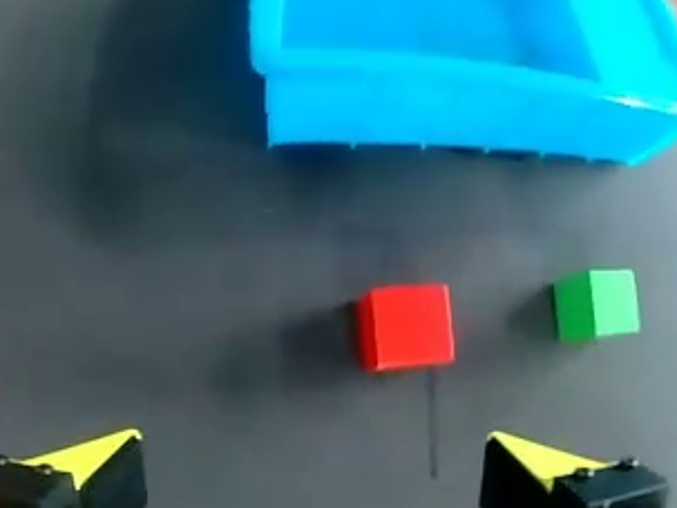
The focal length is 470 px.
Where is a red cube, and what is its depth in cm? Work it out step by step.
Position in the image: (405, 330)
Edge pixels: (400, 284), (408, 371)
Size in pixels = √((408 − 400)² + (371 − 284)²) = 87 px
Physical size ≈ 3.2 cm
Depth = focal length × physical size / size in pixels = 470 × 3.2 / 87 = 17.3 cm
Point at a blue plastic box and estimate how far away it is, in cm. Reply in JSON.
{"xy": [470, 128], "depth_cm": 19.6}
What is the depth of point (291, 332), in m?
0.19
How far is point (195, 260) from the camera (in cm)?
19.6
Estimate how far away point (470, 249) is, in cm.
20.8
